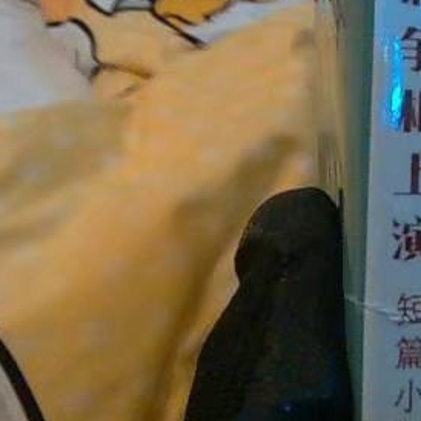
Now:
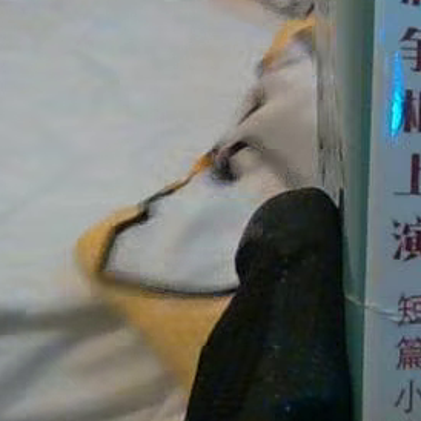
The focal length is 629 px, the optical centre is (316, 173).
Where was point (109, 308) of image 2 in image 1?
out of view
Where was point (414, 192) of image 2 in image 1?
moved
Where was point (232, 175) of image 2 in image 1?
out of view
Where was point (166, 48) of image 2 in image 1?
out of view
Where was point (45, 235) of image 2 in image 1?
out of view
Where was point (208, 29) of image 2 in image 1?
[0, 91]
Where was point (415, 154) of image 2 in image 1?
moved
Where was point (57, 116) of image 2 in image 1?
out of view
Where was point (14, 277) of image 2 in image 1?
out of view
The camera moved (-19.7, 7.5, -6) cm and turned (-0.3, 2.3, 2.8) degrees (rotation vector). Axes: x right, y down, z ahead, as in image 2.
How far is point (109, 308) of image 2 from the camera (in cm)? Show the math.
Same point in image 1: out of view, so can't triangulate
Depth ≈ 34.8 cm
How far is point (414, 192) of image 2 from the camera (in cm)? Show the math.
Same point in image 1: it moved, so can't triangulate
Depth ≈ 6.0 cm
